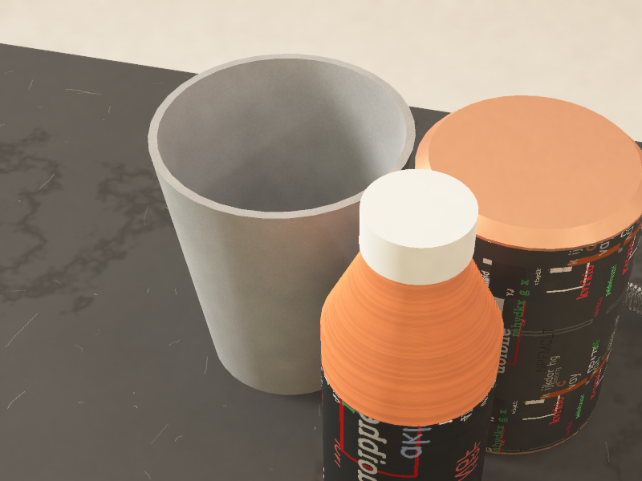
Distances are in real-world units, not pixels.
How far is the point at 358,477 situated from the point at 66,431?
0.132 m

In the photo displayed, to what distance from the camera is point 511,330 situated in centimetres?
33.6

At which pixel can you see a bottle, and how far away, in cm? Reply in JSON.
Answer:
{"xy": [410, 339], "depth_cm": 27.7}

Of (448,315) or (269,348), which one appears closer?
(448,315)

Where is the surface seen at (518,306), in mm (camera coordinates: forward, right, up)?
(328, 60, -20)

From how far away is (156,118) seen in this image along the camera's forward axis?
364mm

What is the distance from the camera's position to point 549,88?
1782 mm

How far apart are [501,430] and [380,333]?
0.112m

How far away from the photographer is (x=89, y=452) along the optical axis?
0.389m

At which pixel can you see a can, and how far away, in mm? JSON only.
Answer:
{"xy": [546, 250], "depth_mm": 311}

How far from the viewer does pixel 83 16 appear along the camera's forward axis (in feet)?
6.453

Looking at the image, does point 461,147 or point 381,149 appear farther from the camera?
point 381,149

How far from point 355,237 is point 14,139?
246 millimetres

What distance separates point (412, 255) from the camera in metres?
0.262

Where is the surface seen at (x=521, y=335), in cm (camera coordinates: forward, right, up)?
(33.7, 6.3, -3.0)

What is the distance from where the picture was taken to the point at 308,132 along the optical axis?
0.406m

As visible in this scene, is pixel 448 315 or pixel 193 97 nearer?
pixel 448 315

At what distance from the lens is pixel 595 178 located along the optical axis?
32.7 centimetres

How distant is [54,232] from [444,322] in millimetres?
249
